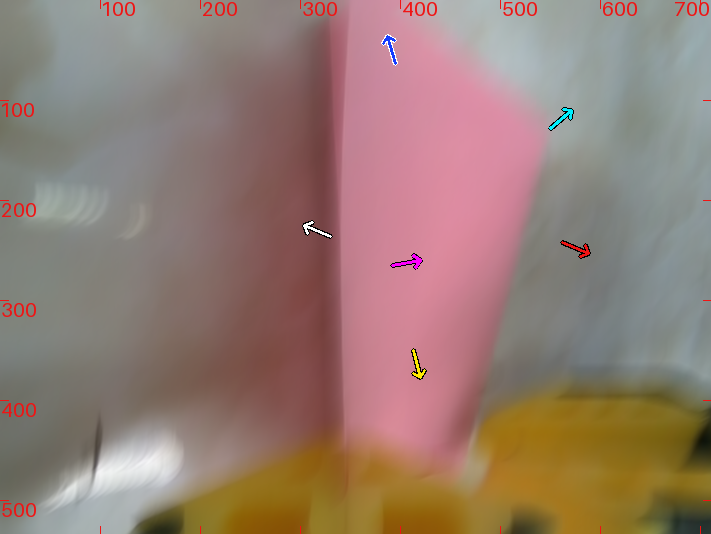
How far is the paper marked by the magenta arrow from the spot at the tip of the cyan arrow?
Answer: Somewhere around 8.4 centimeters.
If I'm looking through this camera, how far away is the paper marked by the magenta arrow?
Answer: Depth: 14.6 centimeters.
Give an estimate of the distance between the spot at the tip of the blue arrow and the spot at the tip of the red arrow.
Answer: roughly 12.4 centimeters
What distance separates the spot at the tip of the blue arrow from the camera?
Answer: That's 12.7 centimeters.
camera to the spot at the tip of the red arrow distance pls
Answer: It's roughly 20.3 centimeters from the lens.
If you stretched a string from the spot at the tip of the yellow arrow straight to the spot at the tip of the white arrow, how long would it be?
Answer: 6.3 centimeters
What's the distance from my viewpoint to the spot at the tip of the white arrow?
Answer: 11.9 centimeters from the camera.
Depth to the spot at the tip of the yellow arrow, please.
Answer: About 15.4 centimeters from the camera.
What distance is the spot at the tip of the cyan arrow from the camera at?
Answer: It's roughly 18.1 centimeters from the lens.
